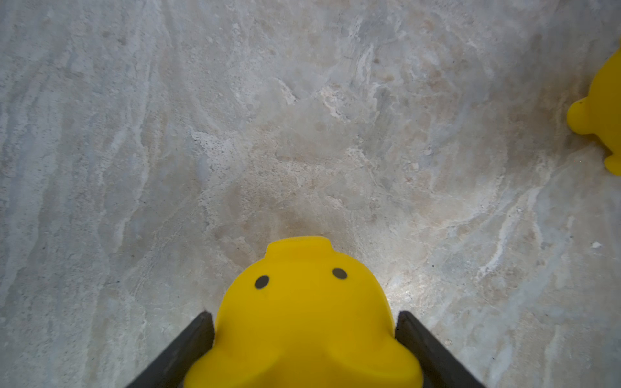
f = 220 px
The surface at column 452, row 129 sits 18 centimetres from the camera.
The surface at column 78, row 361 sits 17 centimetres from the camera.
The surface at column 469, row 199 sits 18 centimetres from the camera.
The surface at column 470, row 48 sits 19 centimetres from the camera.
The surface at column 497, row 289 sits 18 centimetres from the camera.
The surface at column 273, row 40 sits 18 centimetres from the camera.
